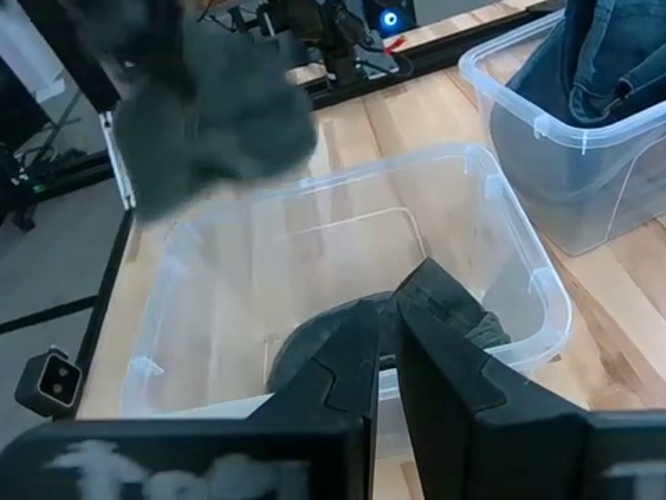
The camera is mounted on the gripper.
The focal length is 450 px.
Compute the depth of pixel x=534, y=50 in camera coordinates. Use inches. The distance between the lens and pixel x=534, y=50 is 16.4 in.
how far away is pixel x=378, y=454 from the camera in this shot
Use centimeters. From the lens, pixel x=378, y=454 is about 33.4 cm away.
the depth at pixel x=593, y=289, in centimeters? The camera is separated from pixel x=593, y=289 by 38.2 cm.
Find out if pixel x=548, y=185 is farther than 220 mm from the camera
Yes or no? Yes.
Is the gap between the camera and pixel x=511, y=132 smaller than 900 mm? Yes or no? Yes.
